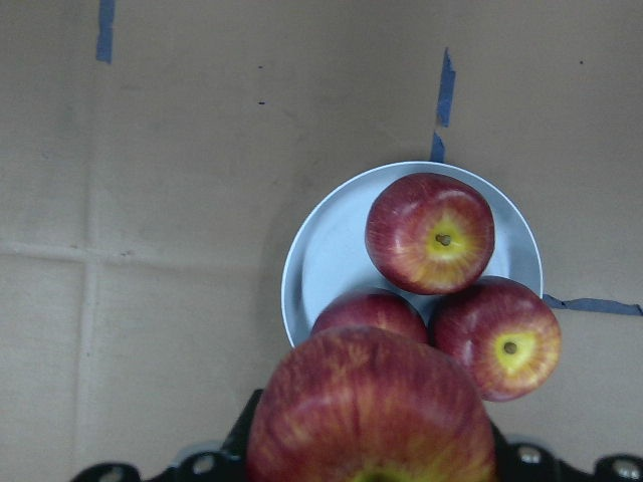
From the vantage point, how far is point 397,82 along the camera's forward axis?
32.6 cm

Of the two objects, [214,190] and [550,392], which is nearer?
[214,190]

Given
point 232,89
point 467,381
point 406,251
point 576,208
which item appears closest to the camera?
point 467,381

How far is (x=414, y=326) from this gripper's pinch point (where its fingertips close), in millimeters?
134

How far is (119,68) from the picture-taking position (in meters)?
0.314

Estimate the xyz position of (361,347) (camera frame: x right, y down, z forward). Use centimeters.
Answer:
(1.0, 2.7, 11.8)

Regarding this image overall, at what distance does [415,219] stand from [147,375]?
22.6 cm

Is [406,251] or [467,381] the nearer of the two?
[467,381]

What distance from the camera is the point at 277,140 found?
32.6 centimetres

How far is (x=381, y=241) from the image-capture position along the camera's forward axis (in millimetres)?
273

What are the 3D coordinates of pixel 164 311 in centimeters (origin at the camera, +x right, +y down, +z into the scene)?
(-11.5, 5.0, 33.7)

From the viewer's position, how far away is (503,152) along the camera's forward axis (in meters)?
0.336

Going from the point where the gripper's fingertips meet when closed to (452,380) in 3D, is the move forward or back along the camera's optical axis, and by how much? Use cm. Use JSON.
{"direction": "back", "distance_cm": 4.5}

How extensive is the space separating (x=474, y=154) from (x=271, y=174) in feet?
0.479

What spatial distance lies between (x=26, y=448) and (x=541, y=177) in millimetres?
429

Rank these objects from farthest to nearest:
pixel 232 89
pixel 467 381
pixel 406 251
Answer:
pixel 232 89
pixel 406 251
pixel 467 381

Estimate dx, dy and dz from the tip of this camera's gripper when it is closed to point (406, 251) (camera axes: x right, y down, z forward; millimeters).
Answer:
(35, -53, 105)

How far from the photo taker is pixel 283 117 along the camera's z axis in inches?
12.77

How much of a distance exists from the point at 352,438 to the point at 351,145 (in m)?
0.253

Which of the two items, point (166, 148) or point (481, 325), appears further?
point (166, 148)

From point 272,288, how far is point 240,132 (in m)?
0.113

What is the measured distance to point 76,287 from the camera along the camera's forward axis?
33.1 cm

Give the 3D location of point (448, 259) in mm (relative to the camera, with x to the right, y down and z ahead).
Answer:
(72, 10, 268)

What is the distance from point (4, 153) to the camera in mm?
317

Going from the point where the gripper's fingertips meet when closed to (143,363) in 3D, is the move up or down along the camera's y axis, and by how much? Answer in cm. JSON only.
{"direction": "down", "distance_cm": 3.0}

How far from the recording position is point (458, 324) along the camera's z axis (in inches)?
11.15

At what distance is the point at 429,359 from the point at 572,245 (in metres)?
0.281
